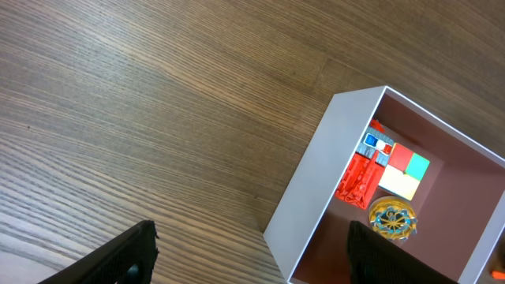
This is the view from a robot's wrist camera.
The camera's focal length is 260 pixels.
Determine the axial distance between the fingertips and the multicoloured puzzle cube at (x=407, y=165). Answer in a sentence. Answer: Moving straight along its axis, the tool tip reaches the level of the multicoloured puzzle cube at (x=407, y=165) after 16.3 centimetres.
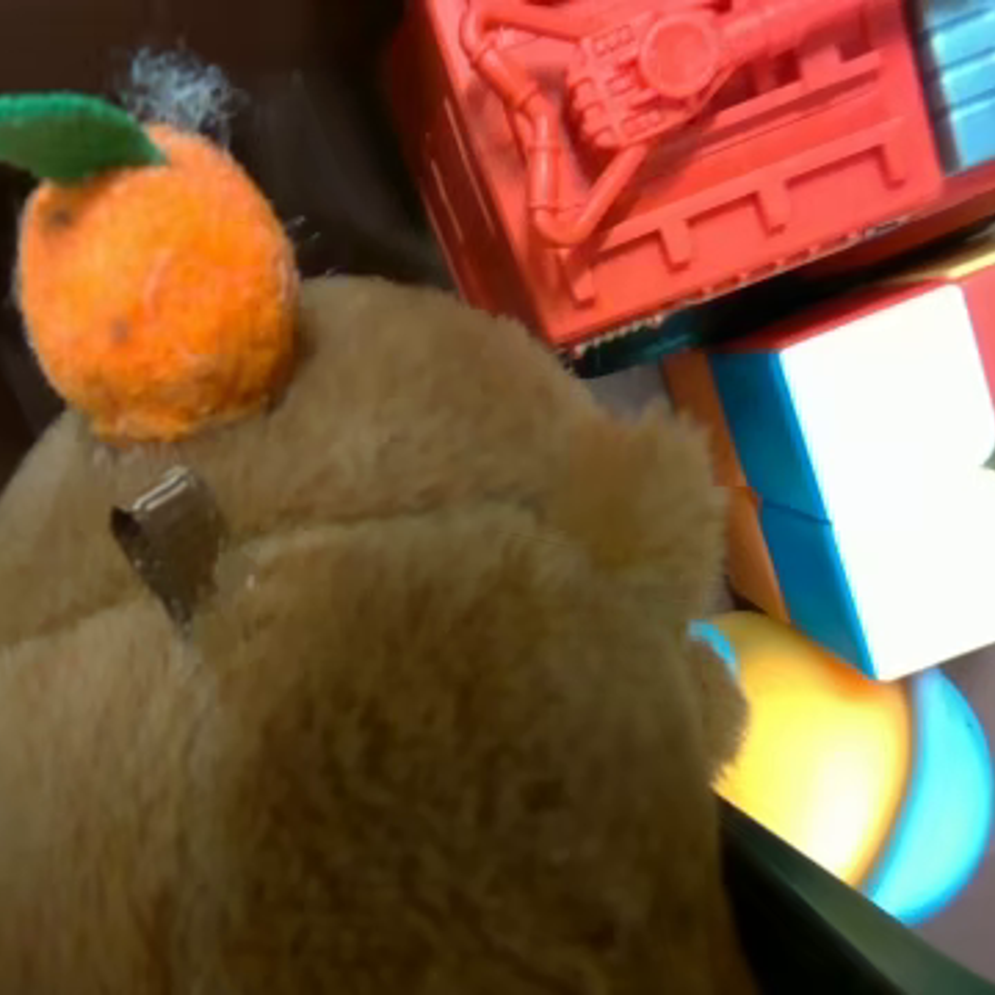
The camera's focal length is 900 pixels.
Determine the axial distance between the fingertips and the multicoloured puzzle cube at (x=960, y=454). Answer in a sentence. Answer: Moving straight along its axis, the tool tip reaches the level of the multicoloured puzzle cube at (x=960, y=454) after 3.6 centimetres.
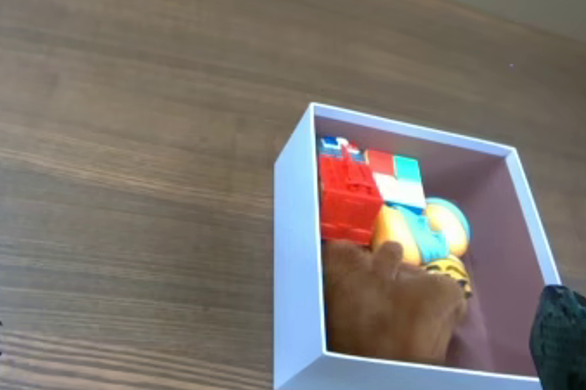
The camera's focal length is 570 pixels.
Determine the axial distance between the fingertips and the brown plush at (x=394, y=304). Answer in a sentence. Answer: Moving straight along its axis, the tool tip reaches the level of the brown plush at (x=394, y=304) after 20.4 centimetres.
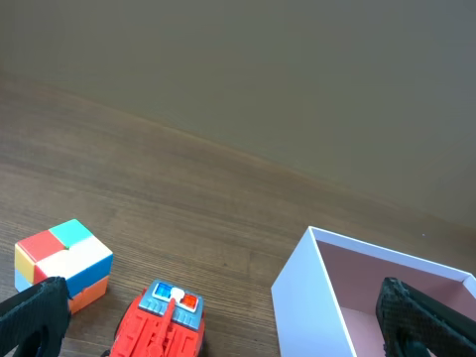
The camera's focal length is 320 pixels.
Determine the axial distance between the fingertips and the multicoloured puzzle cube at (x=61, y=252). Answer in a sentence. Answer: Moving straight along its axis, the tool tip reaches the level of the multicoloured puzzle cube at (x=61, y=252) after 11.5 centimetres.
